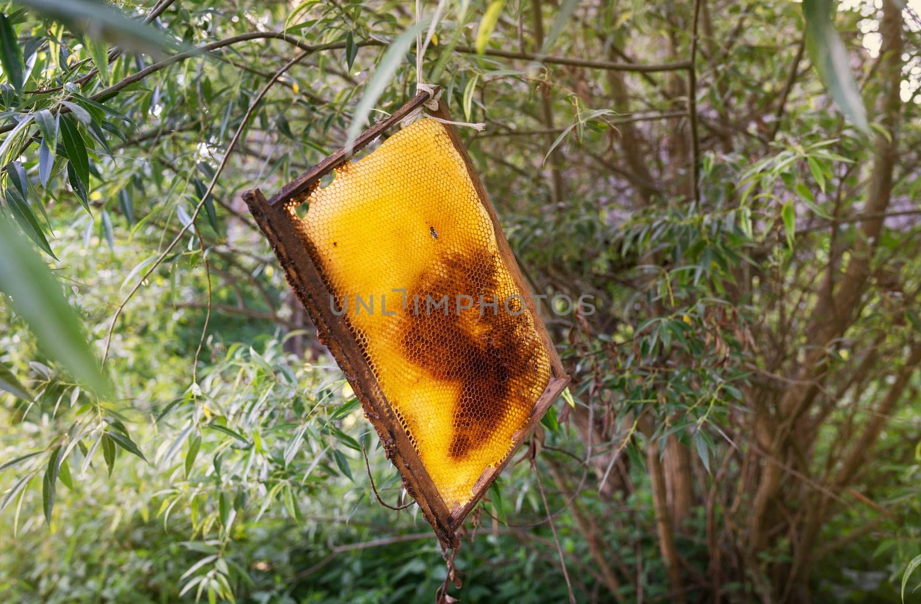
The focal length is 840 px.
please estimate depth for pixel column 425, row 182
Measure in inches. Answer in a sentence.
The camera is separated from pixel column 425, row 182 by 36.5 in.
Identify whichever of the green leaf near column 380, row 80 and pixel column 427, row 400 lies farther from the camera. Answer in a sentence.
Between pixel column 427, row 400 and the green leaf near column 380, row 80, the one that lies farther from the camera is pixel column 427, row 400.
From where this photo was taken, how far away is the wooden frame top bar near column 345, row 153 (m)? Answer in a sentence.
In this image, the depth of the wooden frame top bar near column 345, row 153 is roughly 0.806 m.
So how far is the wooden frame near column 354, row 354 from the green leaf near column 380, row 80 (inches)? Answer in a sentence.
The vector from the wooden frame near column 354, row 354 to the green leaf near column 380, row 80 has a length of 13.4 in.
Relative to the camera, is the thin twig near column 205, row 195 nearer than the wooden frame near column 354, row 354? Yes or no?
No
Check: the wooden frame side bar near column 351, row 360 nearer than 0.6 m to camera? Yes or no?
No
